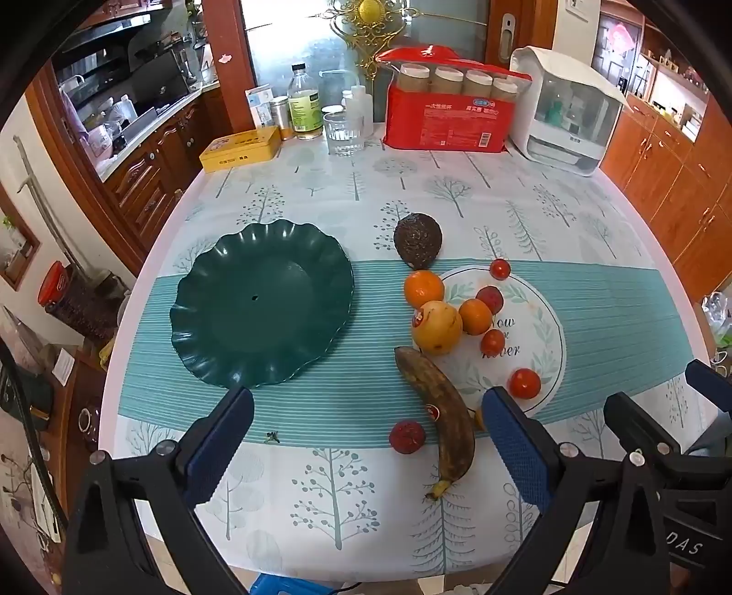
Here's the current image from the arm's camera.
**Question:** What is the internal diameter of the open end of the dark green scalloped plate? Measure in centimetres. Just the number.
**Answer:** 22

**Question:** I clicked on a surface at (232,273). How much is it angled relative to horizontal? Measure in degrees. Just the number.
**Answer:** 4

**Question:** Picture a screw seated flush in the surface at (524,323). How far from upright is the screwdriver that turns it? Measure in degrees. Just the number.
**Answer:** 0

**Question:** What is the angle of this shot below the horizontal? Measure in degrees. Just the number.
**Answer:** 57

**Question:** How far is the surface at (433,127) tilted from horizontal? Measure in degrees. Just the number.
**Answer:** 82

